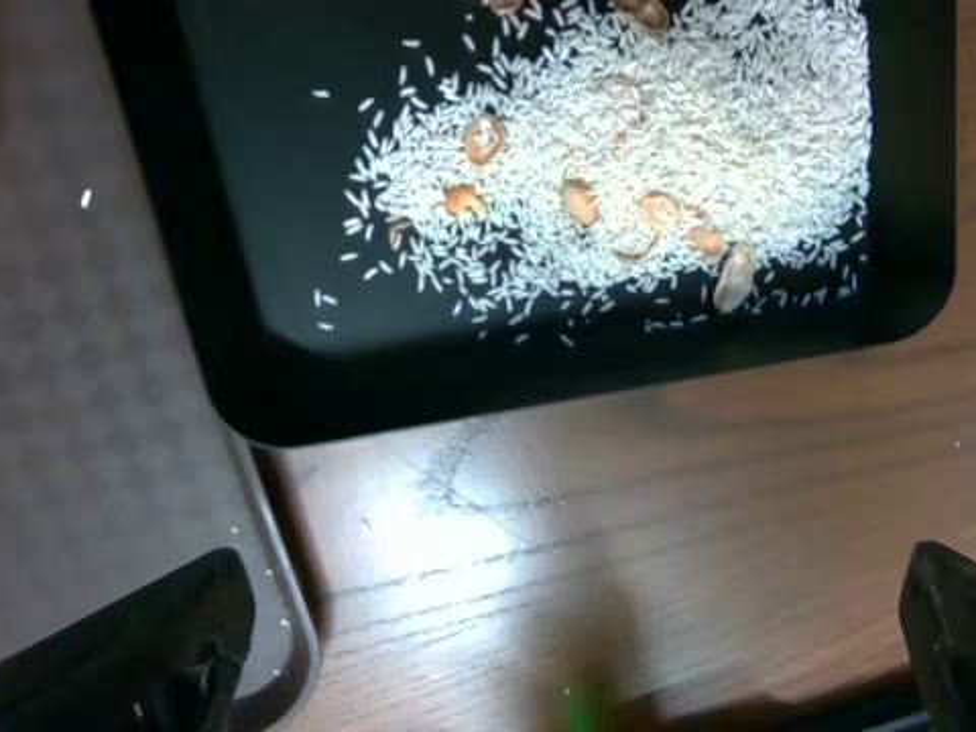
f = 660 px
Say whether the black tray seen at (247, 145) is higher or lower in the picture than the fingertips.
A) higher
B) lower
A

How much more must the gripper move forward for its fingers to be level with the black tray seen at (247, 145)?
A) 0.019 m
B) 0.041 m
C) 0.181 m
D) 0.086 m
C

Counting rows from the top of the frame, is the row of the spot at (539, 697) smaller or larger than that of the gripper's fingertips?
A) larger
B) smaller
A

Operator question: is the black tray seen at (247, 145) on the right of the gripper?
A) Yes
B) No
B

